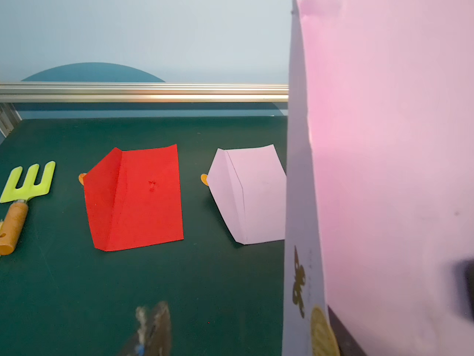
How much space is there between your fingertips and the round gold seal at (322, 336)? Answer in a sentence. The round gold seal at (322, 336) is 0.034 meters away.
